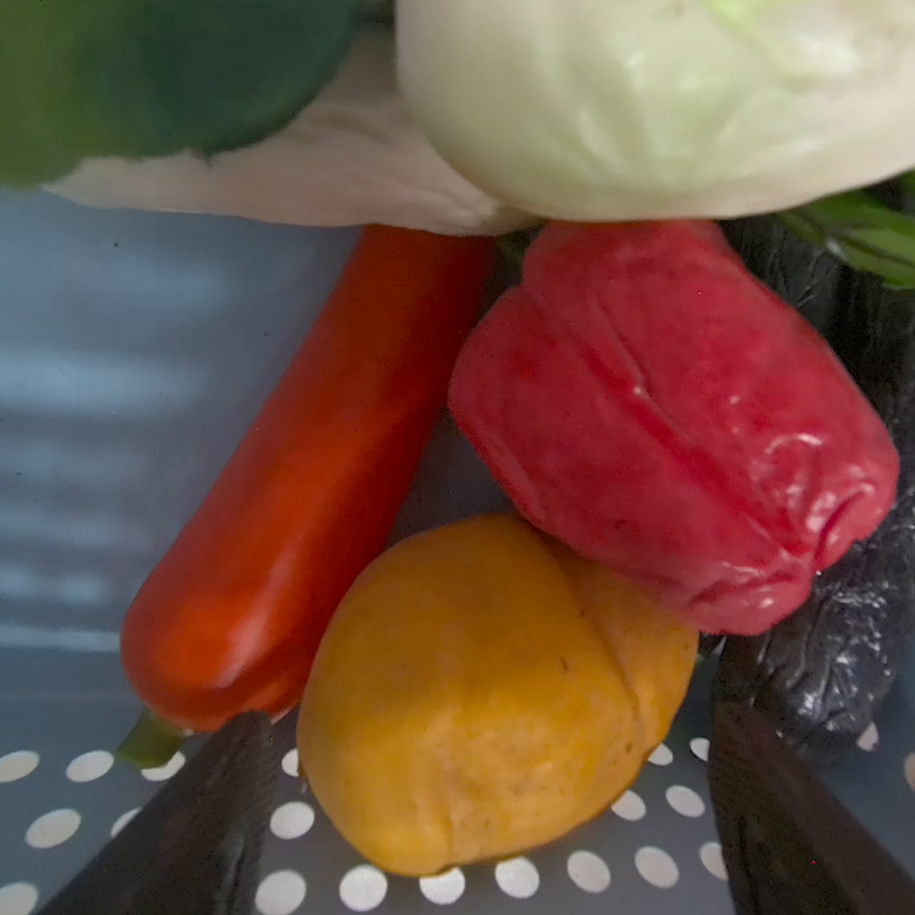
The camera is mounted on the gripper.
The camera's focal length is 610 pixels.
From the wrist camera's view, which side of the dark aubergine faces toward the gripper: left or right? Answer: Left.
Imagine wiping the image blank with a sideways stroke beginning at the left border. Does the red pepper seen at (661, 423) vanish ahead of the centre point? Answer: No.
If you sort the orange-red carrot and the yellow-orange fruit seen at (482, 780) by negative x ascending, which is at index 0, the orange-red carrot or the yellow-orange fruit seen at (482, 780)? Answer: The yellow-orange fruit.
Which is horizontally closer to the right edge of the image, the orange-red carrot or the yellow-orange fruit seen at (482, 780)? Answer: The yellow-orange fruit.
Would the orange-red carrot need a longer hook than the white cabbage to pull it in to the camera? Answer: Yes.
Hooking the white cabbage and towing it leftward across the picture would take it which way, toward the centre or away from the centre? Answer: Toward the centre.
